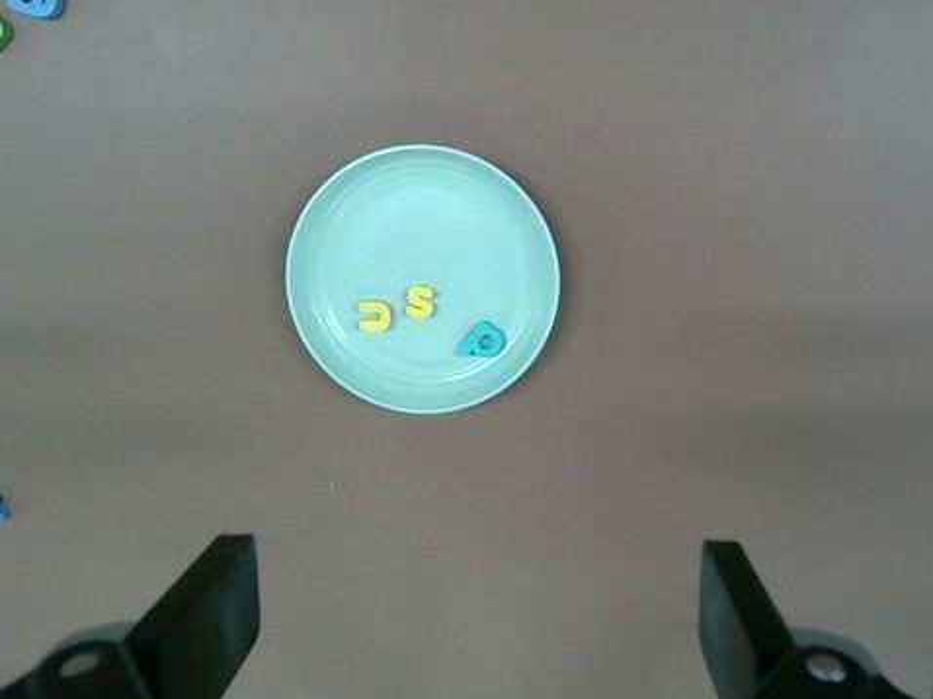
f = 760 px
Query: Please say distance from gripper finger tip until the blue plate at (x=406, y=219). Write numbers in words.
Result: Forty-two centimetres
